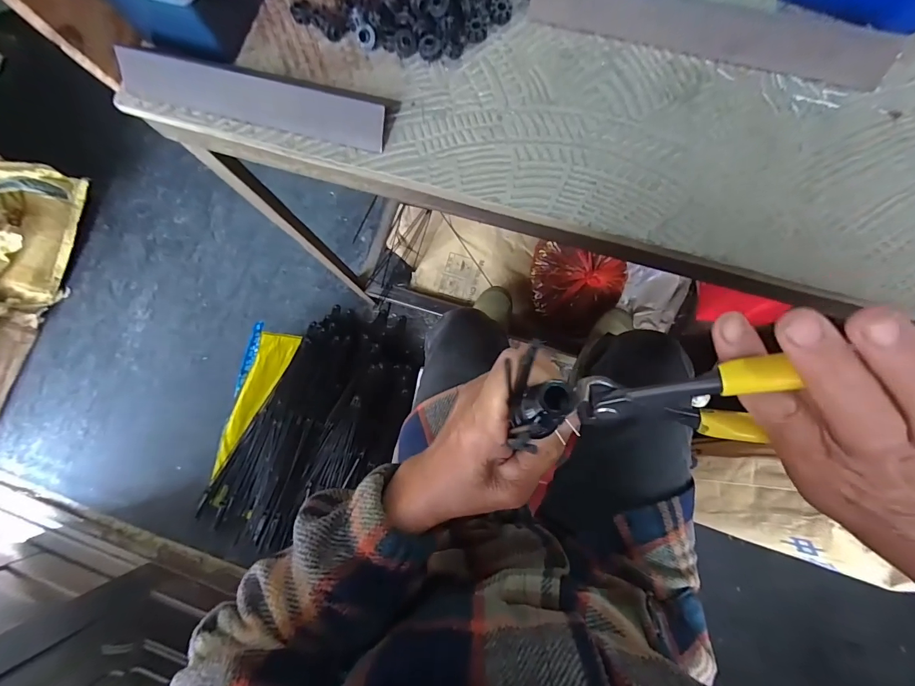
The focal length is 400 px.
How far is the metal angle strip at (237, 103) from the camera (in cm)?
33.0
